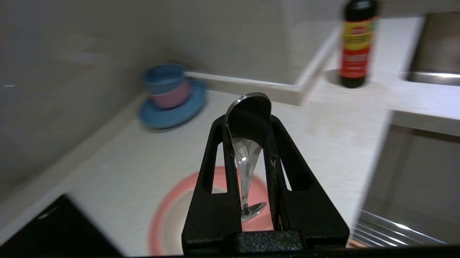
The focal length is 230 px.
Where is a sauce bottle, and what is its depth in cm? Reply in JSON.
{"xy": [355, 43], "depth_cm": 45.3}
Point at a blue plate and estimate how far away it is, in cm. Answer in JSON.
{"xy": [172, 111], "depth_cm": 64.2}
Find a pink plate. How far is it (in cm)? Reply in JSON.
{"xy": [172, 208], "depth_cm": 40.0}
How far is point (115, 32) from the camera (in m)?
0.608
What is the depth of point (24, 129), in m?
0.509
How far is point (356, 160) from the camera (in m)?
0.395
